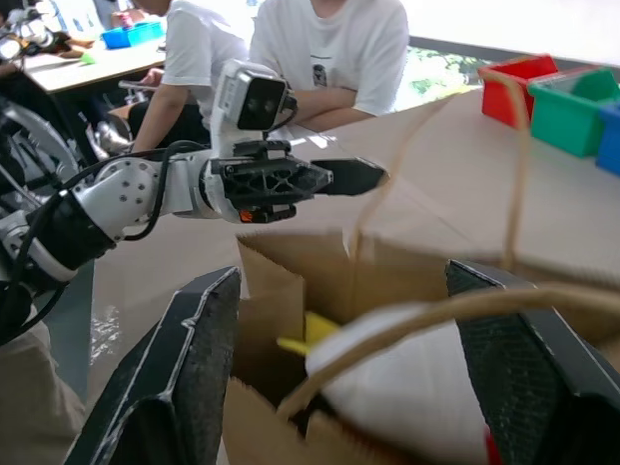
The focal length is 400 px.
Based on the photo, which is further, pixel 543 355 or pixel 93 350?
pixel 93 350

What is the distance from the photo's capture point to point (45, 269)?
29.6cm

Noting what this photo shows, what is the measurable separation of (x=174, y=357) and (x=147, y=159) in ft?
0.980

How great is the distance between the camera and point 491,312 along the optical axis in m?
0.079

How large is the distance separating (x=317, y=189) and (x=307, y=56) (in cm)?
74.4

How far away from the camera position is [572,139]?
1.752 ft

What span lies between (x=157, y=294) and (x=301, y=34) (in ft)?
2.447

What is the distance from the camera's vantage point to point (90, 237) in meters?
0.305

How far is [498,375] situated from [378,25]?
0.953 m

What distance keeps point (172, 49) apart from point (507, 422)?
3.881 feet

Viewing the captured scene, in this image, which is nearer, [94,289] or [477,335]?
[477,335]

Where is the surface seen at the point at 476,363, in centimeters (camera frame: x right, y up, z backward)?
(3.7, -2.9, -8.6)

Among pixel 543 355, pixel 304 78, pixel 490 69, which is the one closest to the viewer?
pixel 543 355

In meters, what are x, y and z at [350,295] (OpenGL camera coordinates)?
(0.028, -0.044, -0.274)

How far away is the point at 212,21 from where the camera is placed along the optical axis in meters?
1.056

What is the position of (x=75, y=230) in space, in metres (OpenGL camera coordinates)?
(-0.181, 0.002, -0.299)

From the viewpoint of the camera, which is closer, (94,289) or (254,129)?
(254,129)

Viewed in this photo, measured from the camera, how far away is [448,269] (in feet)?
0.349

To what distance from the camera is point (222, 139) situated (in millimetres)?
295

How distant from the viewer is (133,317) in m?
0.387

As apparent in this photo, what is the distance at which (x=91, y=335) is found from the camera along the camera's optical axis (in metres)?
0.374

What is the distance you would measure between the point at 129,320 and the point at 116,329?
14mm

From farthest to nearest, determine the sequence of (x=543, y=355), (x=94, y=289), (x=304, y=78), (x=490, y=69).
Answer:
(x=304, y=78), (x=490, y=69), (x=94, y=289), (x=543, y=355)
